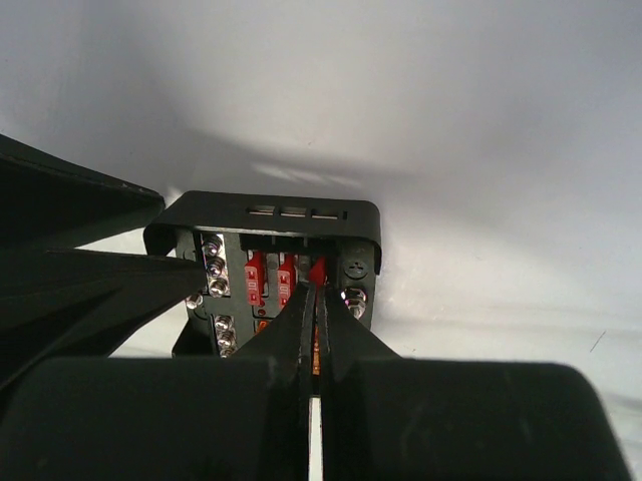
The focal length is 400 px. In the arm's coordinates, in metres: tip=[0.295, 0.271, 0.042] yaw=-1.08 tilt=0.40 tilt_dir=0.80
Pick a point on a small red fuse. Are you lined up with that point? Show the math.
Small red fuse: pixel (255, 273)
Spot straight below the gripper: (312, 276)
Gap right in the picture ≈ -0.022 m
Gap up in the picture ≈ 0.004 m
Picture right, in the arm's axes = (cos(yaw), sin(yaw)) = (cos(-1.08), sin(-1.08)) = (0.471, -0.882)
Picture up, in the arm's axes = (-sin(yaw), cos(yaw)) = (0.882, 0.471)
Move = gap right × picture right + gap up × picture up = -0.022 × (0.471, -0.882) + 0.004 × (0.882, 0.471) = (-0.007, 0.021) m
Target = tip + move = (0.295, 0.271) + (-0.007, 0.021) = (0.288, 0.292) m
Distance to move = √((-0.007)² + 0.021²) = 0.022 m
Lined up (within 0.02 m)? 0.022 ≥ 0.02, so no
